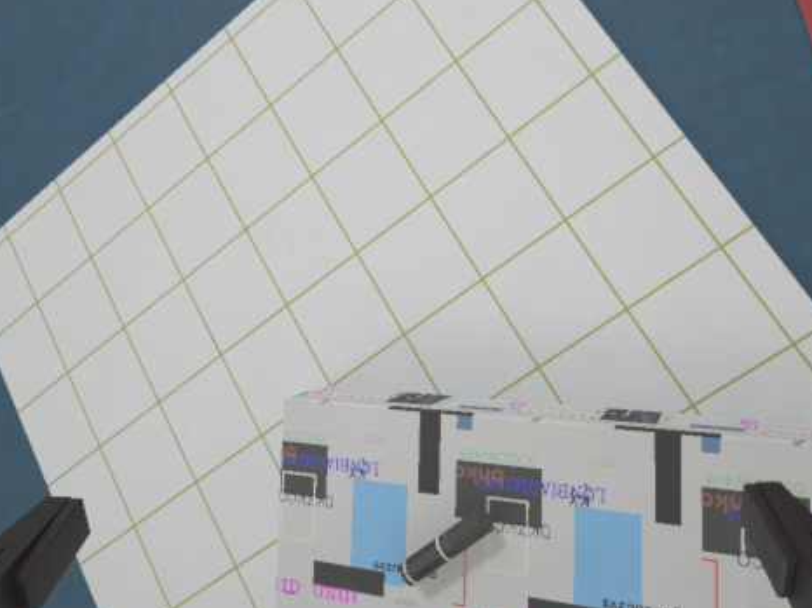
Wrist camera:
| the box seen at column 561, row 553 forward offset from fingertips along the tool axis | 13.2 centimeters |
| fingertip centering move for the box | 4.6 centimeters right; 14.2 centimeters down |
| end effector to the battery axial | 13.7 centimeters |
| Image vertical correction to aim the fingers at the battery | Down |
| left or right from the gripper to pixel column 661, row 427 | Right |
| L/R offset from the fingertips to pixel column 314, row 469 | 6.2 centimeters left |
